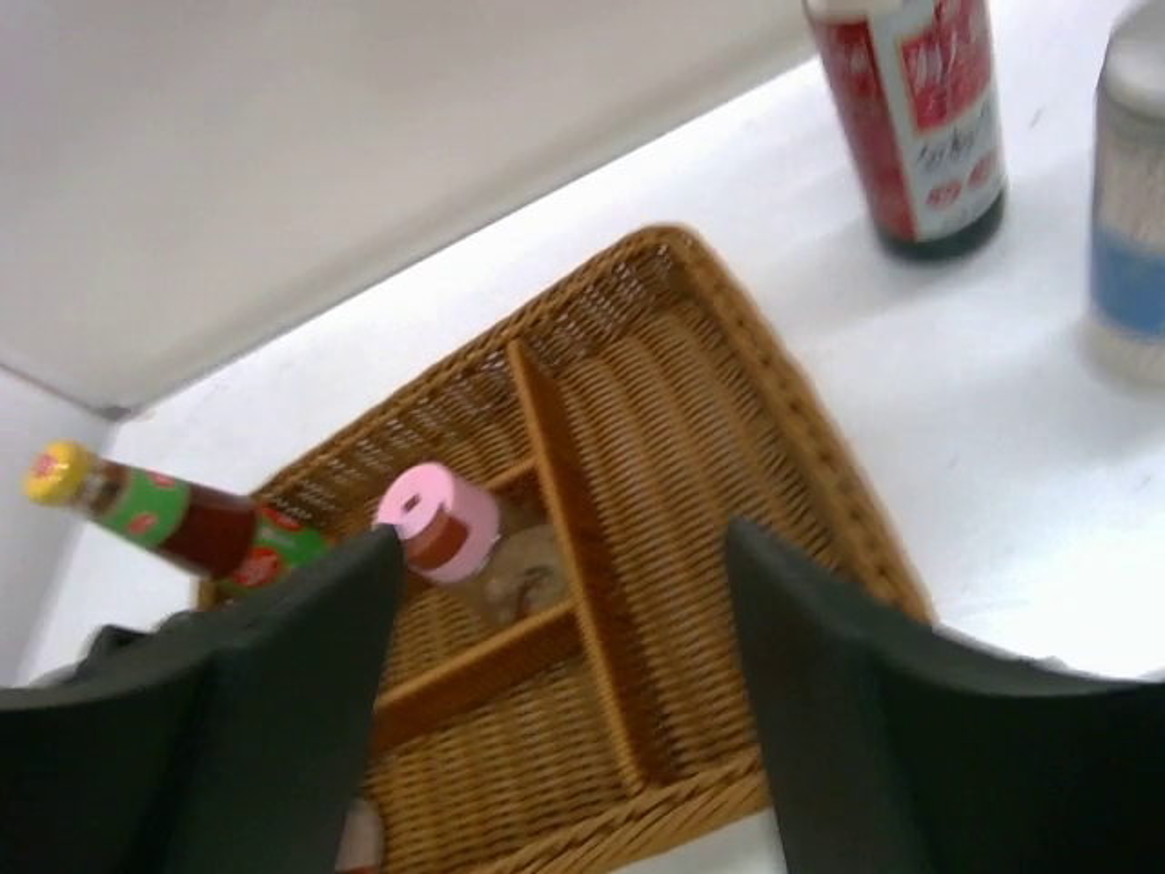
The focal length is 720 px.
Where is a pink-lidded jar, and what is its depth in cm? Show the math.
Pixel: (483, 547)
Edges: (443, 587), (507, 503)
Apparent size = √((507 - 443)² + (587 - 503)²) = 106 px
Real size ≈ 4.8 cm
Distance = focal length · real size / apparent size = 720 · 4.8 / 106 = 32.6 cm
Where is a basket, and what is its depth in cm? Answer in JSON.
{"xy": [579, 738], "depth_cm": 34.4}
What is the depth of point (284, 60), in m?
0.51
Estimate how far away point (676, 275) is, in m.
0.41
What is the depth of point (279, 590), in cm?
10.3
